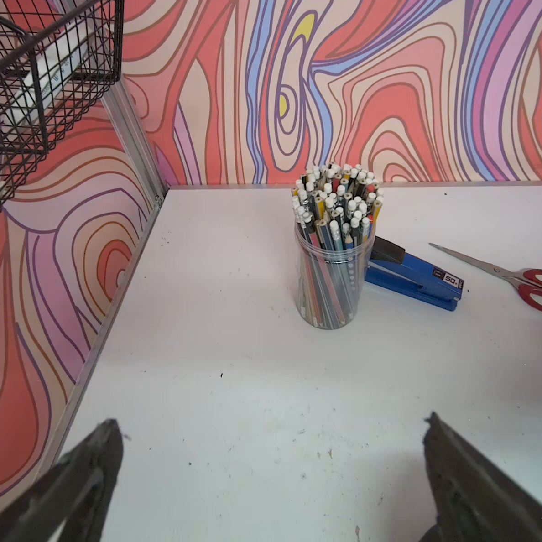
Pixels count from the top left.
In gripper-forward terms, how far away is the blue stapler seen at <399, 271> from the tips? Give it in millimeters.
About 296 mm along the axis.
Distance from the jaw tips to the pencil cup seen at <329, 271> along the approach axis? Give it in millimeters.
About 220 mm, forward only.
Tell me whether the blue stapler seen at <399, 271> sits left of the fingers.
No.
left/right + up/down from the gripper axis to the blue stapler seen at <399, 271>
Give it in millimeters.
Move the gripper 173 mm right and 104 mm down.
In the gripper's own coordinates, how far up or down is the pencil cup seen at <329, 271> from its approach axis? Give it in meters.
The up/down move of the end effector in its own frame that lines it up with the pencil cup seen at <329, 271> is 0.063 m down.
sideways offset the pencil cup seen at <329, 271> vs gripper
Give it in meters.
Should be 0.063 m right.
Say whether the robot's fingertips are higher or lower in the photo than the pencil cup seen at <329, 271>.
The robot's fingertips are lower in the photo.
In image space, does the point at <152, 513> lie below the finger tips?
Yes.
